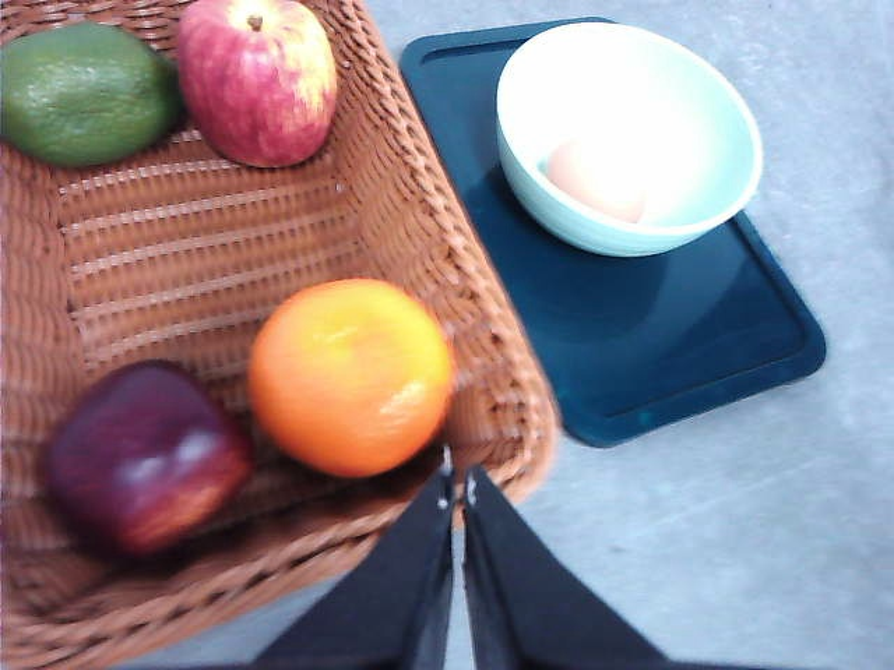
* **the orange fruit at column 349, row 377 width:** 7.4 centimetres
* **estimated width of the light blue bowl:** 13.8 centimetres
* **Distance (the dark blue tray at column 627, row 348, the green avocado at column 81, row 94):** 27.5 centimetres
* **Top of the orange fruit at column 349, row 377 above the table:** 6.8 centimetres
